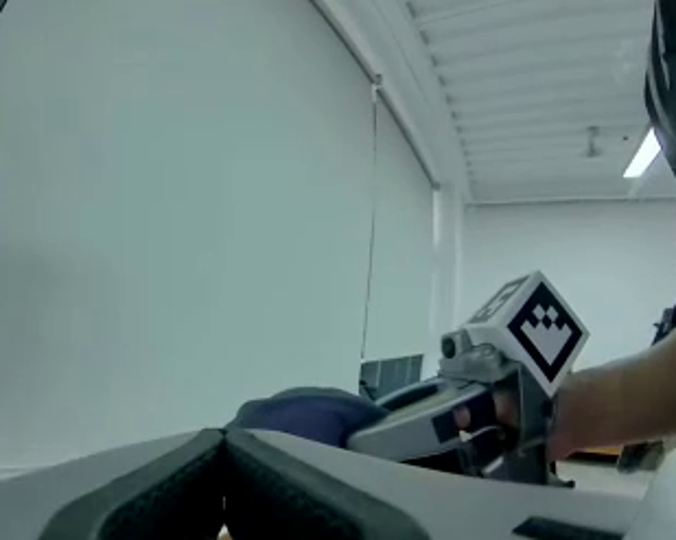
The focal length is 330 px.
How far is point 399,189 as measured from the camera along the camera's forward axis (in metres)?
2.365

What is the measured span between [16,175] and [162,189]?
0.326m

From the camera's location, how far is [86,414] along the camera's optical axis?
479 millimetres

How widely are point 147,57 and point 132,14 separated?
0.414ft

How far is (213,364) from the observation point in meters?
0.796

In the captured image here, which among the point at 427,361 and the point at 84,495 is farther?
the point at 427,361

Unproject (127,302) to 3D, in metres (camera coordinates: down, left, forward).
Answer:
(0.070, 0.423, 0.577)

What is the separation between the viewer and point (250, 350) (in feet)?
3.050

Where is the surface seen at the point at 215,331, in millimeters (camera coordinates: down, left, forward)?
(163, 310, 803)

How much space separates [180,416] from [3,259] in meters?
0.543

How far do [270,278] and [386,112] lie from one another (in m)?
1.731

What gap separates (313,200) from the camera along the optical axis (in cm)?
127.7

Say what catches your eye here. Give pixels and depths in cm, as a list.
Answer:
- cloth (300, 414): 22.3 cm

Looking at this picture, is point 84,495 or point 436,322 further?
point 436,322

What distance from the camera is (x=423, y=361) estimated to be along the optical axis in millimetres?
3212

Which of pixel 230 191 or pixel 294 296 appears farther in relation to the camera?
pixel 294 296

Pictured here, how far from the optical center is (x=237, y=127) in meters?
0.899

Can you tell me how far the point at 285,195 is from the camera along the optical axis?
1.107 metres
